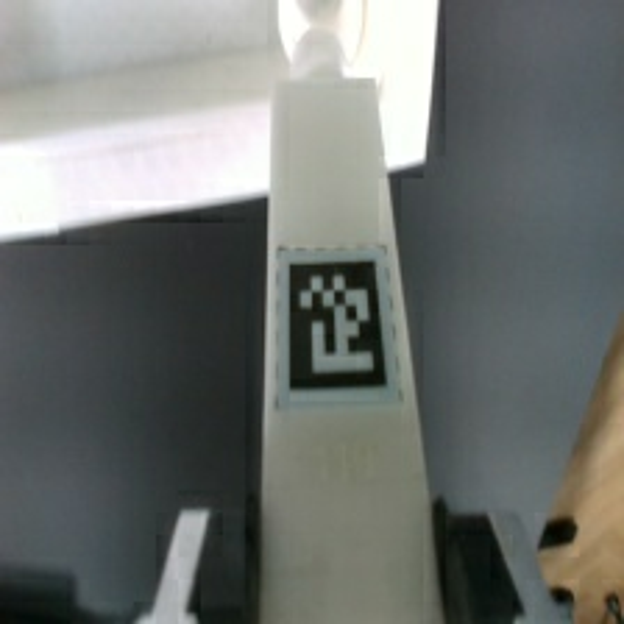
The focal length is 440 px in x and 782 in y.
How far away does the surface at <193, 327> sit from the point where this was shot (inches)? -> 11.1in
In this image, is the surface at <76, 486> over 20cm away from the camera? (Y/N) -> Y
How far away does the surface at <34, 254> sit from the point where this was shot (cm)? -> 24.8cm
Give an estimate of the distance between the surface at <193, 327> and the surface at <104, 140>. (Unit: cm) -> 10.2cm
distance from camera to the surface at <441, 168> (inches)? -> 9.7in
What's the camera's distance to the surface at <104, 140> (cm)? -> 19.3cm
